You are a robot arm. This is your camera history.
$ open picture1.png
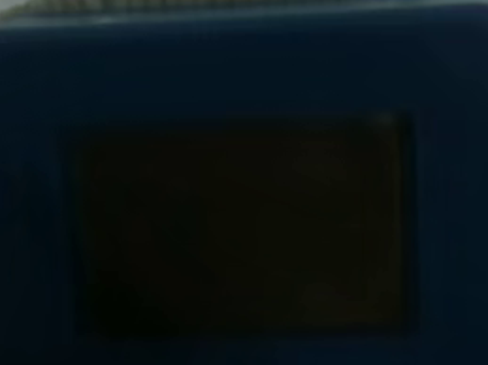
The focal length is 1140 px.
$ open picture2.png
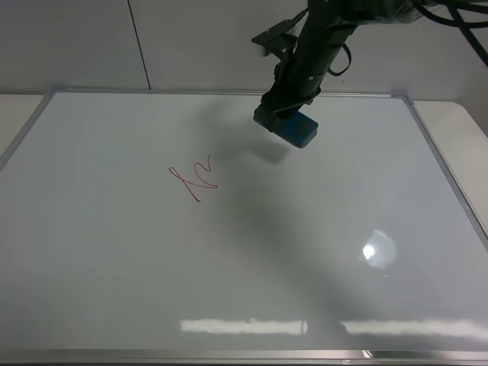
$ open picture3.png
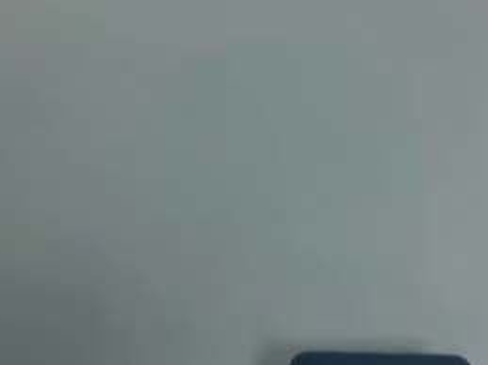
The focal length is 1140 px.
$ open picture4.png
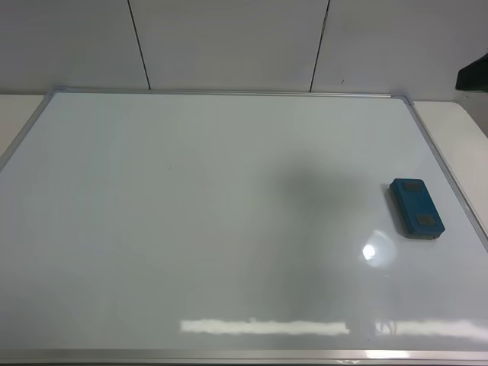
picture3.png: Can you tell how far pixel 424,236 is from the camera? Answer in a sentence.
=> I'd estimate 38.1 centimetres.
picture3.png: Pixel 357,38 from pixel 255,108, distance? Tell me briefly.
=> Somewhere around 4.6 centimetres.
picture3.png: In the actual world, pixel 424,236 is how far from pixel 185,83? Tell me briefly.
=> Close to 10.1 centimetres.
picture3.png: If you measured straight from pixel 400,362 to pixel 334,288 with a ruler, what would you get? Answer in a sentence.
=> It's about 4.5 centimetres.
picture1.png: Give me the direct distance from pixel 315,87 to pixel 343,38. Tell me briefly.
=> Just about 0.5 centimetres.
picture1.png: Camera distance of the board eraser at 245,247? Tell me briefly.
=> Close to 10.1 centimetres.
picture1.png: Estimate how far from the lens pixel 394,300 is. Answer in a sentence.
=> Pixel 394,300 sits about 10.2 centimetres away.
